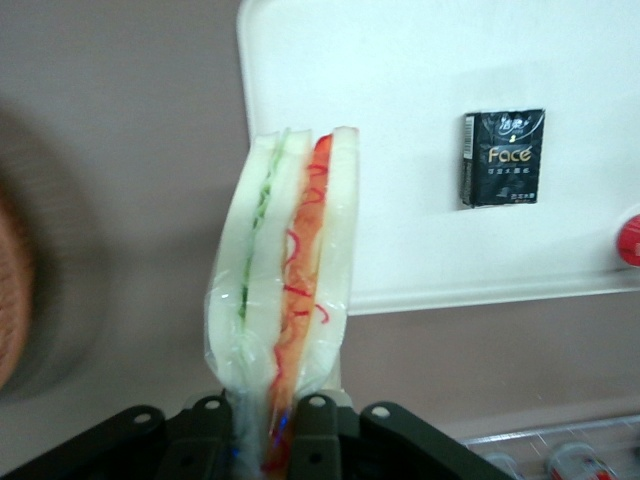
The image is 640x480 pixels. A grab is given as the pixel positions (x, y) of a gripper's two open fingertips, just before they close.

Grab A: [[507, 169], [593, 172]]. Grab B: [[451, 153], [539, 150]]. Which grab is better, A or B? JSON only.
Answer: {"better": "B", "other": "finger_hits_object"}

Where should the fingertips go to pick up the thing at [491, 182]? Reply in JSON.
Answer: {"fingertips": [[498, 100], [502, 209]]}

